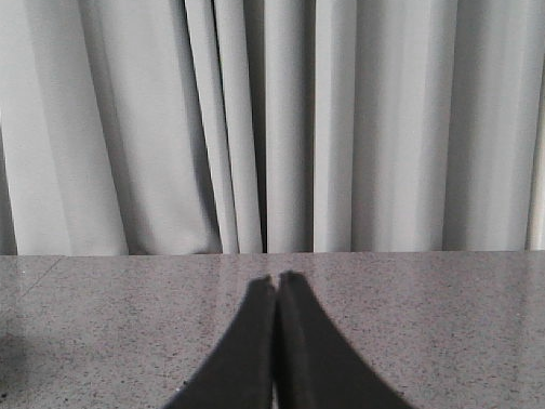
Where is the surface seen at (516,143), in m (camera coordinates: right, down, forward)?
(0.288, -0.072, 0.621)

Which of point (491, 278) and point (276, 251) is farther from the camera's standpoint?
point (276, 251)

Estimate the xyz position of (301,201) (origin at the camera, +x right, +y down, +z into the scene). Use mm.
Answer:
(35, -3, 643)

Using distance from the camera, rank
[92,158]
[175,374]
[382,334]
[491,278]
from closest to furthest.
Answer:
[175,374] → [382,334] → [491,278] → [92,158]

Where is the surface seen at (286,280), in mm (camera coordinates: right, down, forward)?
(3, 16, 110)

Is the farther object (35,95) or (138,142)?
(138,142)

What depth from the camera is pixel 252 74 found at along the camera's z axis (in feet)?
2.020

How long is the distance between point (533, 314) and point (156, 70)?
0.473m

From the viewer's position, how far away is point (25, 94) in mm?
587

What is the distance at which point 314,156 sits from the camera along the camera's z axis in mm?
635

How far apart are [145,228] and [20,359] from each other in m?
0.268

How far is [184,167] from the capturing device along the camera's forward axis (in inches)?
25.81

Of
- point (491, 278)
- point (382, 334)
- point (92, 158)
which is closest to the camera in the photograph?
point (382, 334)

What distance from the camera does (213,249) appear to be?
0.688 meters

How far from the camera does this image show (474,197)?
65.7 centimetres

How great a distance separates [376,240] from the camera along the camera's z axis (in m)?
0.679

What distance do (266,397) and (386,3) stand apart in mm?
588

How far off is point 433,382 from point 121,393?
224 mm

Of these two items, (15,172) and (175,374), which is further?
(15,172)

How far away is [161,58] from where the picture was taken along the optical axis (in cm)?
61.4

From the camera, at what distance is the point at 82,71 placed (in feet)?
1.958

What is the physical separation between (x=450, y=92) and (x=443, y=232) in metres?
0.180

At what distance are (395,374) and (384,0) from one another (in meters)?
0.402
